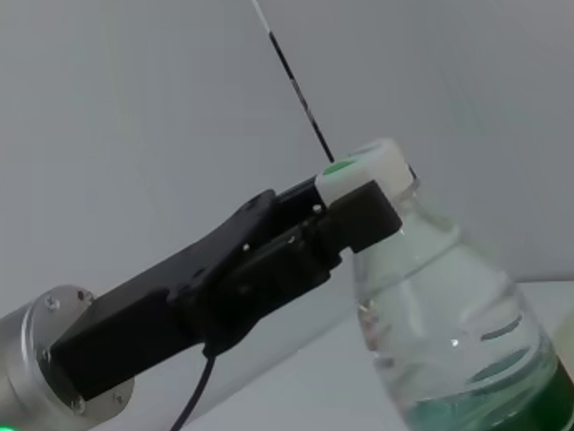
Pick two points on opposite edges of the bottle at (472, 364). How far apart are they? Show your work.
True span ≈ 5.9 cm
Edge pixels: (397, 408), (541, 325)
Apparent span = √((541 - 397)² + (408 - 325)²) = 166 px
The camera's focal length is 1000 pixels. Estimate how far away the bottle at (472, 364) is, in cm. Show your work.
Depth = focal length · true span / apparent span = 1000 · 5.9 / 166 = 35.5 cm
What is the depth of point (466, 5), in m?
0.760
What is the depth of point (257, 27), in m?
1.000
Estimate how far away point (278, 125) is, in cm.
99.2
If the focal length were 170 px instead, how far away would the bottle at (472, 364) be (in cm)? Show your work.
Depth = focal length · true span / apparent span = 170 · 5.9 / 166 = 6.0 cm
